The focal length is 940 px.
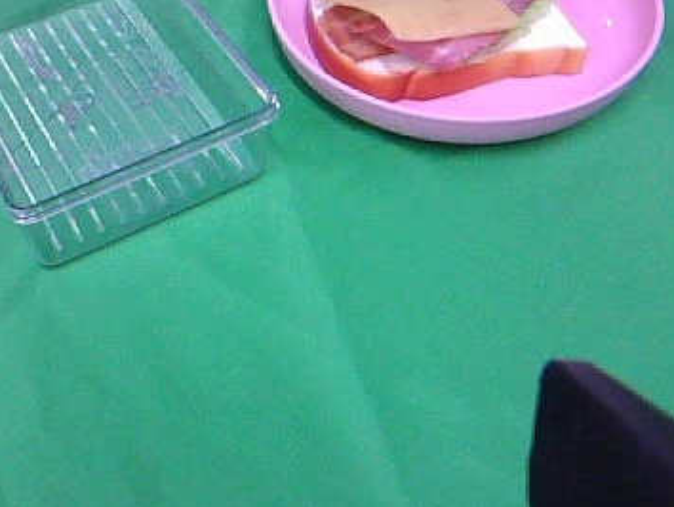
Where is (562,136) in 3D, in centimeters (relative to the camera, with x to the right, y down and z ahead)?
(11.4, -6.0, 49.3)

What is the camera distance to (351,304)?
1.398ft

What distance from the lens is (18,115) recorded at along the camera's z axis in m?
0.48

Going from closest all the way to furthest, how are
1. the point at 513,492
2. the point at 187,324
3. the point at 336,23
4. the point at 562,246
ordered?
the point at 513,492 → the point at 187,324 → the point at 562,246 → the point at 336,23

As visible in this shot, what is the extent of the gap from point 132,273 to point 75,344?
0.04m

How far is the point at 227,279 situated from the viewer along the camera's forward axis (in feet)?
1.41

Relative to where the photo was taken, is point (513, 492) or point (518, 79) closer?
point (513, 492)

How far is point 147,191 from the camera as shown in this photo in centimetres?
42.8

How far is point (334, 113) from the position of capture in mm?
497

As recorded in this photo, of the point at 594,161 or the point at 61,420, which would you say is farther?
the point at 594,161

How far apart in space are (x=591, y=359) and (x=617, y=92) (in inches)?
5.51

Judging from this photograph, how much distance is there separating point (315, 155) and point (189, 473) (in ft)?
0.58

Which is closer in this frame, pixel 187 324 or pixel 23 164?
pixel 187 324

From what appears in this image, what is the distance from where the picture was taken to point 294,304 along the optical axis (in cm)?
42.4

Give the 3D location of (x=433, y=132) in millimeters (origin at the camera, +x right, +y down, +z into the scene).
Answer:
(47, -60, 470)

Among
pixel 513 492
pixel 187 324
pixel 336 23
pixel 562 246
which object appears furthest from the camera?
pixel 336 23

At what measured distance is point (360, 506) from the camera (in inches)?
14.63

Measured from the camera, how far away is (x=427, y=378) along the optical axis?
406 millimetres

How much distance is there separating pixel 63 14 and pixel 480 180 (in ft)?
0.86

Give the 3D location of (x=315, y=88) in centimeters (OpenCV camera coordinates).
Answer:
(-1.1, -8.6, 48.8)

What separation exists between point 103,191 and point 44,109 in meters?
0.11

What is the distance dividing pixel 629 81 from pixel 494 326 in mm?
148

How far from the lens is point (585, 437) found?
4.33 inches
